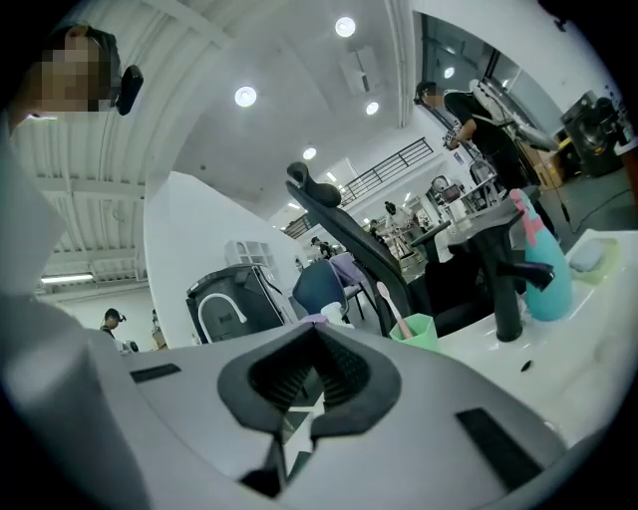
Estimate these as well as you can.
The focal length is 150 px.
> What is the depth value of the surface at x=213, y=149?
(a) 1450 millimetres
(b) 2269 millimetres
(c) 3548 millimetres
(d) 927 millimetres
c
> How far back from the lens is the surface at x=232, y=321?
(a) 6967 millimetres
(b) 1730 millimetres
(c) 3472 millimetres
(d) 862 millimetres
d
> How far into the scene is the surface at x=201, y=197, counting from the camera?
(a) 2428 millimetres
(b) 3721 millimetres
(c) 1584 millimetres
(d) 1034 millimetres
a
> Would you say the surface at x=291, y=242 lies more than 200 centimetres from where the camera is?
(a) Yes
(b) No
a
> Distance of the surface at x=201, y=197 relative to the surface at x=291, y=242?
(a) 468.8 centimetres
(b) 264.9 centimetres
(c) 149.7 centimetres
b
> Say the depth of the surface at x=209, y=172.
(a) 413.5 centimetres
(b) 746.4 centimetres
a
